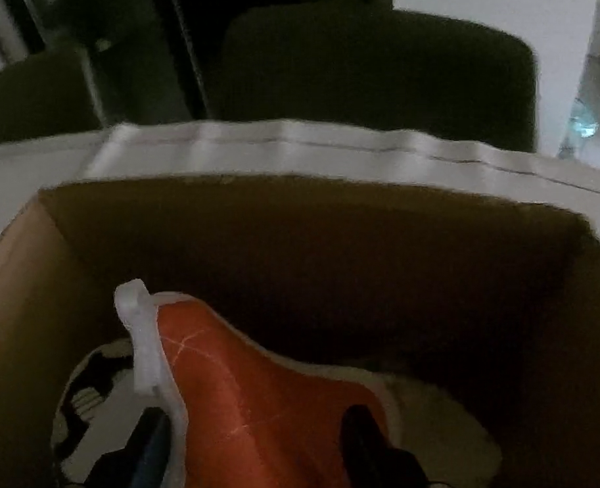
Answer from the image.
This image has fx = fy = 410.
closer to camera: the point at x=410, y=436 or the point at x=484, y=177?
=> the point at x=410, y=436
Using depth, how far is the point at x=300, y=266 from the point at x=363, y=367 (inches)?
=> 2.9 inches
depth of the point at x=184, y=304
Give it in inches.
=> 5.3 inches
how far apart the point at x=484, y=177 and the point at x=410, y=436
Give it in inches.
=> 10.7 inches
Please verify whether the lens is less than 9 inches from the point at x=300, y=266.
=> yes
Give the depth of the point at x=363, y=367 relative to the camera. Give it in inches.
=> 8.0 inches
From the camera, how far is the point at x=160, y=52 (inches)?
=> 54.6 inches
